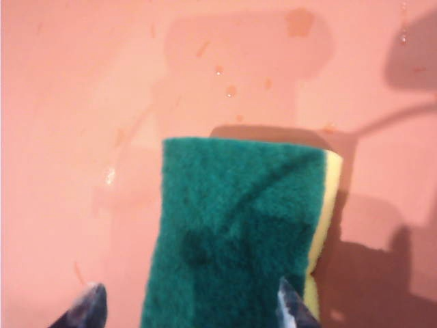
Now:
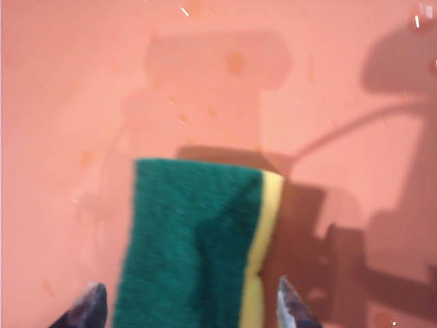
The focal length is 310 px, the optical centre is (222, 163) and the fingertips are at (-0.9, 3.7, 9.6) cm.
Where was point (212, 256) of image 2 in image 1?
[260, 252]
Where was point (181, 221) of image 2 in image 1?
[222, 210]
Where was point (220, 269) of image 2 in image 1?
[270, 268]
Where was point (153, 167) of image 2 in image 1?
[187, 148]
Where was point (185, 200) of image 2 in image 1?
[226, 186]
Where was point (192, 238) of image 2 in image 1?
[236, 231]
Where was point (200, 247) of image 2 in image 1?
[246, 241]
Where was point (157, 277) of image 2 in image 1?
[194, 275]
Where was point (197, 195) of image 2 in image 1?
[241, 180]
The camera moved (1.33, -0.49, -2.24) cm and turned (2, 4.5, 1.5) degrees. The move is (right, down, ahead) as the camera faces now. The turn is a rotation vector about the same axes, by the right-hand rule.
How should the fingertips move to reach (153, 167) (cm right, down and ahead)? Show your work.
Match in image 1: (187, 148)
Lens distortion: small
Corrected for the turn = (187, 148) rotated by (-2, -4.5, -1.5) degrees = (162, 160)
Disparity in x = 162 - 153 = 9 px, too small to triangulate
Depth ≈ 15.6 cm
Right of the camera = (x - centre x) · depth / focal length = (153 - 222) · 15.6 / 310 = -3.5 cm
Down from the camera = (y - centre y) · depth / focal length = (167 - 163) · 15.6 / 310 = 0.2 cm
Offset = (right, down, depth) - fingertips = (-3.5, 0.2, 15.6) - (-0.9, 3.7, 9.6) = (-2.6, -3.5, 6.0) cm
Is that point where the fingertips would close? no
